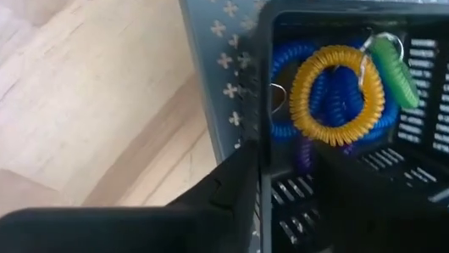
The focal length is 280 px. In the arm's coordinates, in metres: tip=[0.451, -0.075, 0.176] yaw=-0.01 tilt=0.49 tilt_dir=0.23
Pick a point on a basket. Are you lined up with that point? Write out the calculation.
Basket: pixel (423, 156)
Spot straight below the gripper: (244, 120)
Offset right in the picture ≈ 0.111 m
Offset up in the picture ≈ -0.031 m
Picture right, in the arm's axes = (cos(yaw), sin(yaw)) = (cos(-0.01), sin(-0.01)) = (1.000, -0.010)
Picture up, in the arm's axes = (-sin(yaw), cos(yaw)) = (0.010, 1.000)
Move = offset right × picture right + offset up × picture up = 0.111 × (1.000, -0.010) + (-0.031) × (0.010, 1.000) = (0.111, -0.032) m
New position = tip + move = (0.451, -0.075) + (0.111, -0.032) = (0.562, -0.107) m
Distance to move = √(0.111² + (-0.032)²) = 0.116 m
Lined up (within 0.02 m)? 0.116 ≥ 0.02, so no
